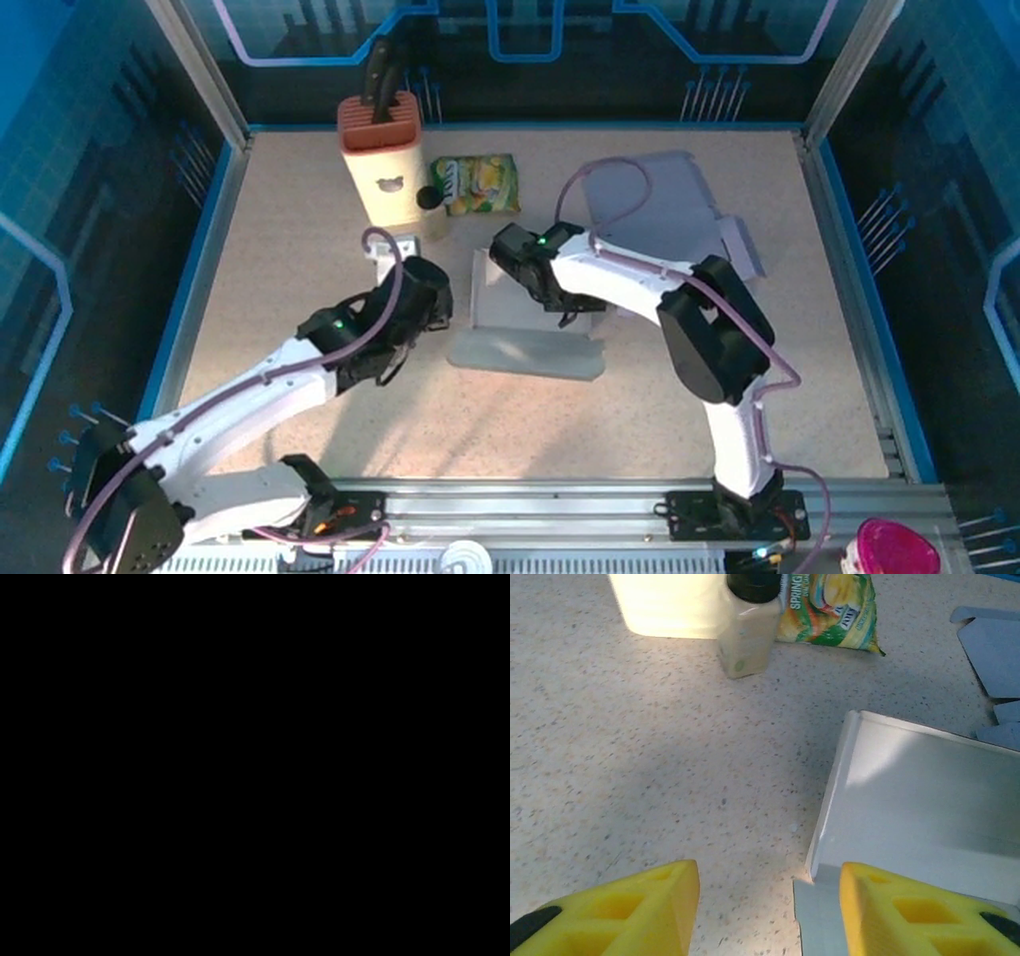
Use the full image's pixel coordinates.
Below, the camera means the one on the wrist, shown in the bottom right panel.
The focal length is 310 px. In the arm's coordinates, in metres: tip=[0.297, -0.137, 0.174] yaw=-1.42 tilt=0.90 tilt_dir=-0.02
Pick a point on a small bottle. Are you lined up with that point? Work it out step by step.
Small bottle: pixel (747, 629)
Spot straight below the gripper: (725, 890)
Error right in the picture ~ 0.001 m
Error up in the picture ~ 0.197 m
Picture right, in the arm's axes = (cos(yaw), sin(yaw)) = (cos(-1.42), sin(-1.42)) = (0.150, -0.989)
Picture up, in the arm's axes = (-sin(yaw), cos(yaw)) = (0.989, 0.150)
Move = error right * picture right + error up * picture up = 0.001 * (0.150, -0.989) + 0.197 * (0.989, 0.150) = (0.195, 0.029) m
Goal = tip + move = (0.297, -0.137) + (0.195, 0.029) = (0.492, -0.108) m
Length of the move = sqrt(0.195**2 + 0.029**2) = 0.197 m
Lined up (within 0.02 m)? 0.197 >= 0.02, so no
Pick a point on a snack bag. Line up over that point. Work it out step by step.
Snack bag: pixel (829, 607)
Spot straight below the gripper: (725, 890)
Error right in the picture ~ 0.091 m
Error up in the picture ~ 0.284 m
Picture right, in the arm's axes = (cos(yaw), sin(yaw)) = (cos(-1.42), sin(-1.42)) = (0.150, -0.989)
Picture up, in the arm's axes = (-sin(yaw), cos(yaw)) = (0.989, 0.150)
Move = error right * picture right + error up * picture up = 0.091 * (0.150, -0.989) + 0.284 * (0.989, 0.150) = (0.295, -0.047) m
Goal = tip + move = (0.297, -0.137) + (0.295, -0.047) = (0.592, -0.184) m
Length of the move = sqrt(0.295**2 + (-0.047)**2) = 0.299 m
Already lined up (within 0.02 m)? 0.299 >= 0.02, so no
